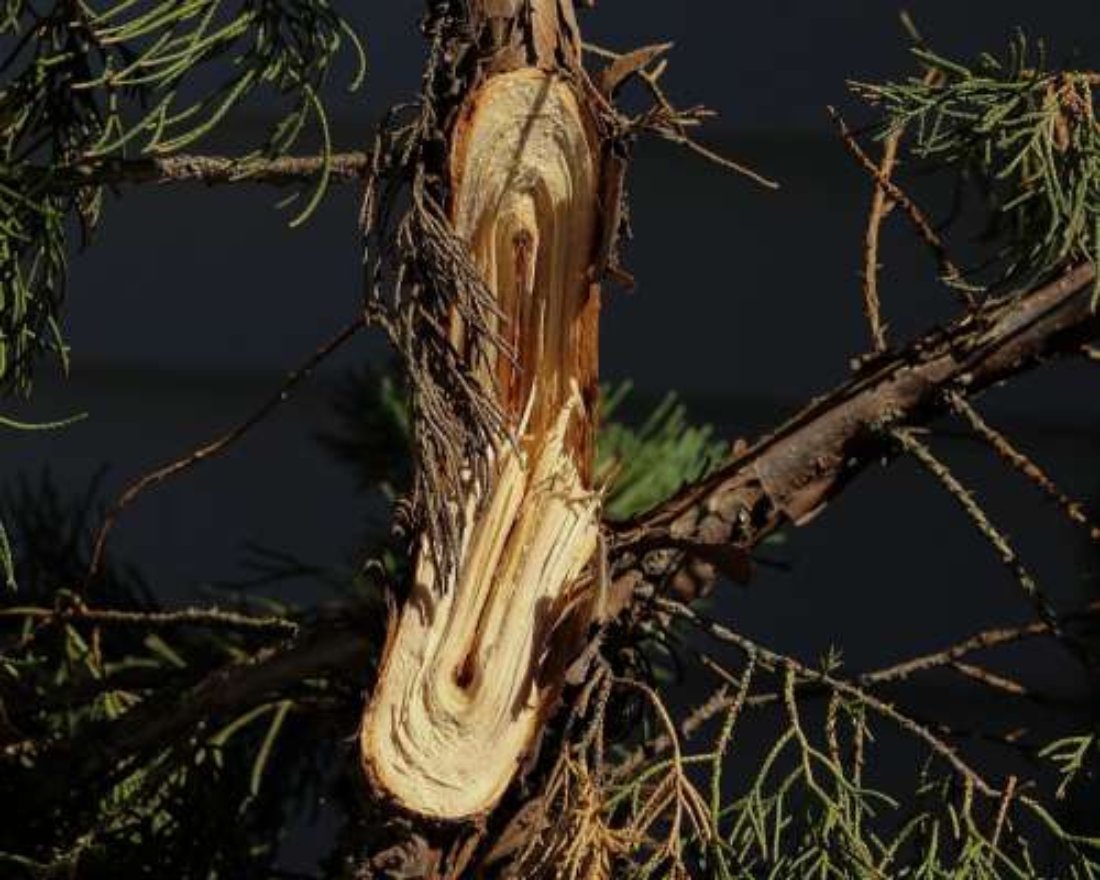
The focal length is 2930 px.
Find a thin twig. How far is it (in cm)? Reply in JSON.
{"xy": [205, 170], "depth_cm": 71.9}
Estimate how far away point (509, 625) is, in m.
0.721
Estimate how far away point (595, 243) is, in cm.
72.7
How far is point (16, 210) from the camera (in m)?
0.704
